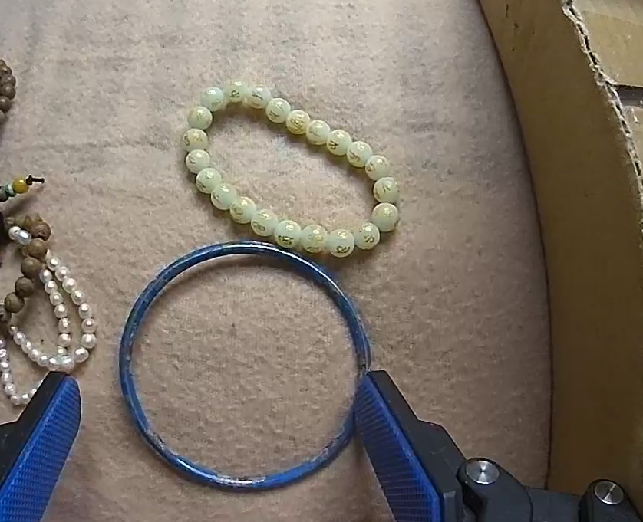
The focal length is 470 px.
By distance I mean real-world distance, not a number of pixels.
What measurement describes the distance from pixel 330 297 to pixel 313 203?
0.028 m

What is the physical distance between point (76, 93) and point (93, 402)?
0.110 meters

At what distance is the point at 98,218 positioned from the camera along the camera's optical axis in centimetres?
13.7

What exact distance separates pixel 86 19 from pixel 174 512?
18.4 centimetres

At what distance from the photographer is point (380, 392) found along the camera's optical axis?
110 mm

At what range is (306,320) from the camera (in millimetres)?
131

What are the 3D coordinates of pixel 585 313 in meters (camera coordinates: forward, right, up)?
(0.102, 0.065, -0.013)

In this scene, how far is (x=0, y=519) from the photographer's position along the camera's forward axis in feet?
0.183

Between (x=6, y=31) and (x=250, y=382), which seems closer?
(x=250, y=382)

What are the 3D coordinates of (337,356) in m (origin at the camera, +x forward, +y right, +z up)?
(0.129, 0.005, -0.026)

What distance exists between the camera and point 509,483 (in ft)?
0.258

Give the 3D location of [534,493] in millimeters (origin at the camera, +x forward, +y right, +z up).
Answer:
(81, 46, -46)

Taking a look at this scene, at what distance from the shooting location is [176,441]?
0.123 meters

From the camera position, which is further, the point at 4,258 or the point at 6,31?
the point at 6,31

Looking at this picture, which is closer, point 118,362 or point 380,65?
point 118,362

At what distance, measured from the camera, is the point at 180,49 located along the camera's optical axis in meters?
0.151

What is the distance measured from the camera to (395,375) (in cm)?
12.8

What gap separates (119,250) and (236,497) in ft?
0.271

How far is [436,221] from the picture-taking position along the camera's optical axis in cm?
13.8

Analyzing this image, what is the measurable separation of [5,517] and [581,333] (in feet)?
0.417

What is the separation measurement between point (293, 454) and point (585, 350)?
0.082 meters
